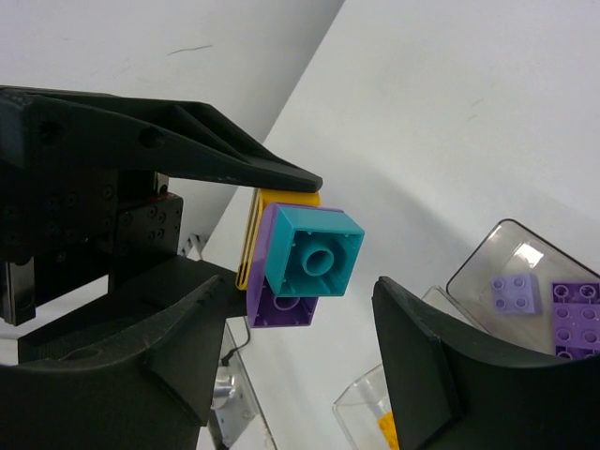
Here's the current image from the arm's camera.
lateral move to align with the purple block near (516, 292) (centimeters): right 17
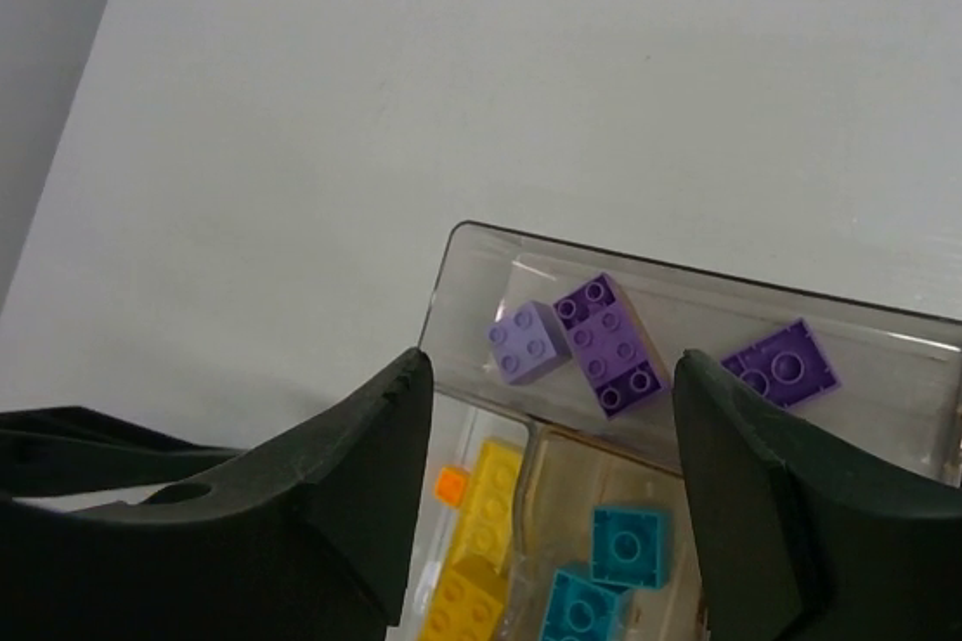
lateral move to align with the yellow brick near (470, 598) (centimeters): left 4
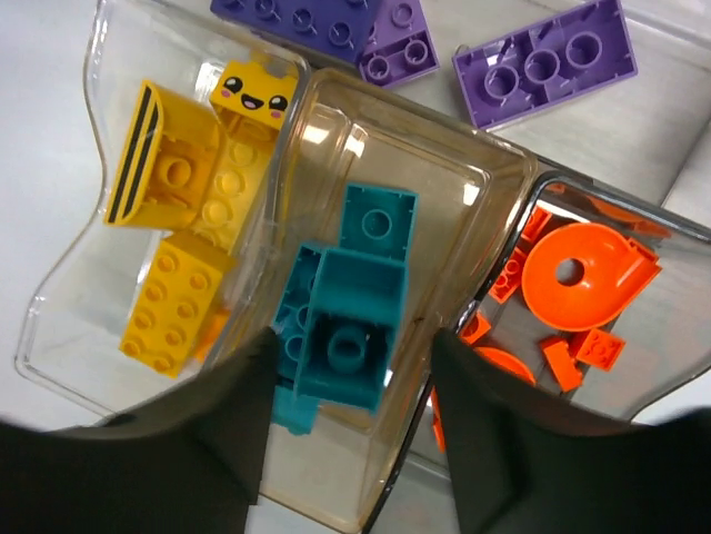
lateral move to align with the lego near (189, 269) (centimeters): left 7
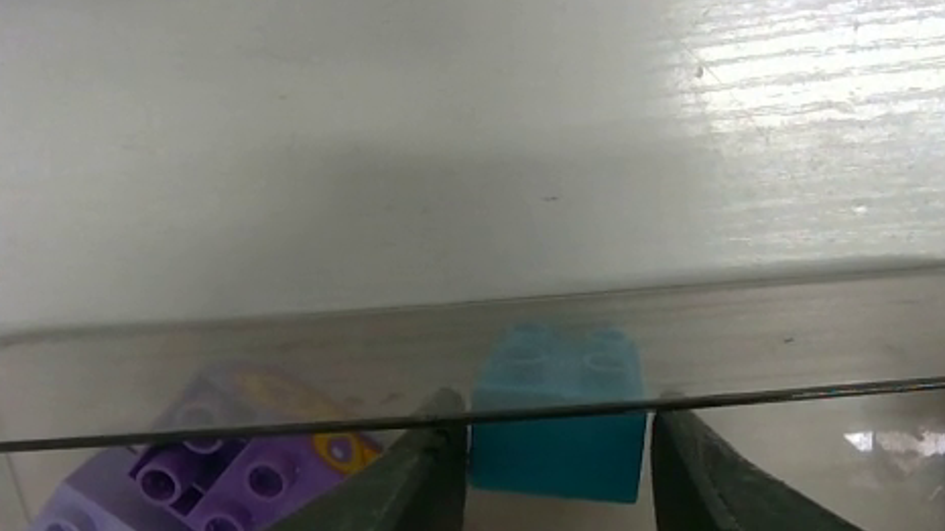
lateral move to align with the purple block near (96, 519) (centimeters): left 10
